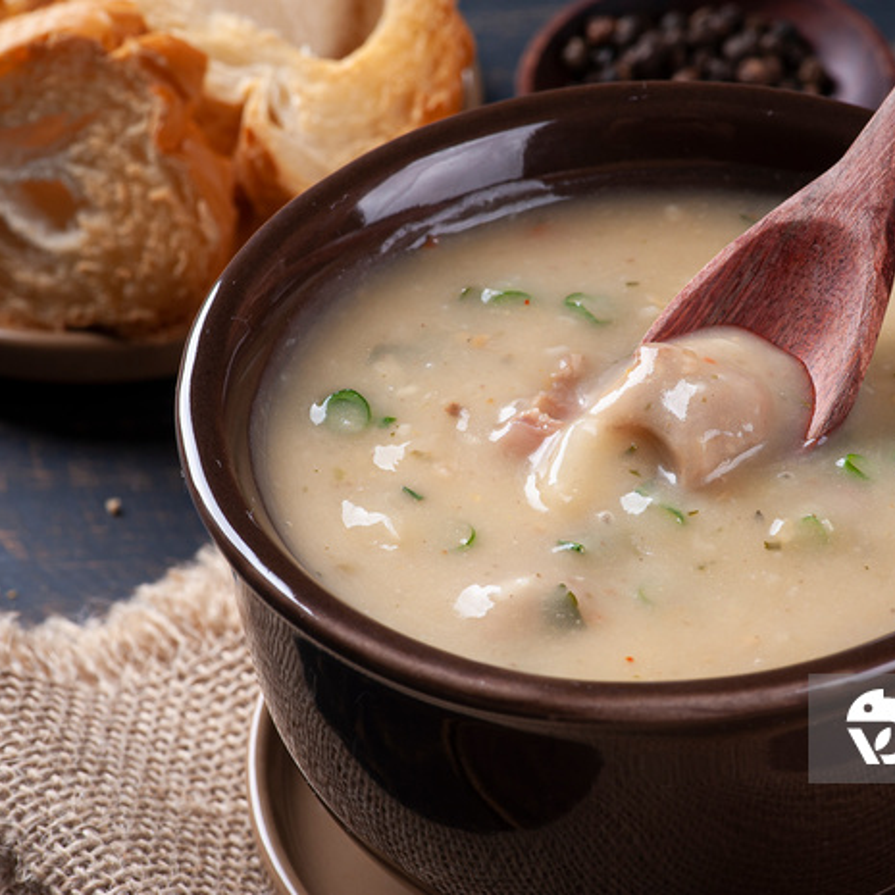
nearer item, the bowl rim located at column 632, row 699 vs the chunk of meat in soup located at column 682, row 414 ... the bowl rim
the chunk of meat in soup located at column 682, row 414 width ... 2.4 centimeters
straight-line distance the creamy soup located at column 624, row 505 to the chunk of meat in soup located at column 682, row 414 ... 1.7 centimeters
longest side of the chunk of meat in soup located at column 682, row 414 ... 4.5 centimeters
